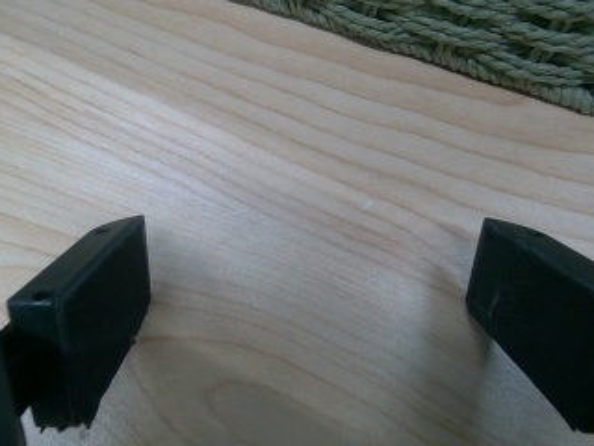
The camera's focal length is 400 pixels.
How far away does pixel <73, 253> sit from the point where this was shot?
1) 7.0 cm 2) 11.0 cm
1
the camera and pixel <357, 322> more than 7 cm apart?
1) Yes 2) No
1
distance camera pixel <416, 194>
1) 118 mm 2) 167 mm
1
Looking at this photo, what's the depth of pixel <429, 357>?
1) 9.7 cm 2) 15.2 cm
1
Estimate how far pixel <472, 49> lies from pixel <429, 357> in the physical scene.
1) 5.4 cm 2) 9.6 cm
2
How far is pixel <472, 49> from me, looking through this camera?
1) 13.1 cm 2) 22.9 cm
1
